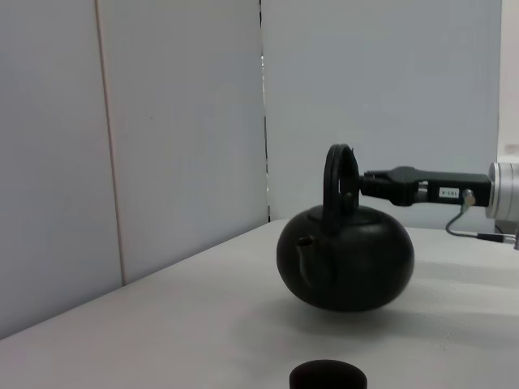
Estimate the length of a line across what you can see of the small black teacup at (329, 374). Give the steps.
Physical size: about 4.9 cm
Edges: (289, 374), (364, 374)
Size in the image = 364 - 289 = 75 px
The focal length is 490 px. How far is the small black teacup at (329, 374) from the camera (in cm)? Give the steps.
Distance = focal length * physical size / size in the image = 490 * 4.9 / 75 = 32.0 cm
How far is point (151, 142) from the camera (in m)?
0.666
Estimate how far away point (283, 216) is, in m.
0.970
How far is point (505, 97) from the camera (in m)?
2.197
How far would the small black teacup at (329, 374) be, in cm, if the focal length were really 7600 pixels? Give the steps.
Distance = focal length * physical size / size in the image = 7600 * 4.9 / 75 = 496.5 cm
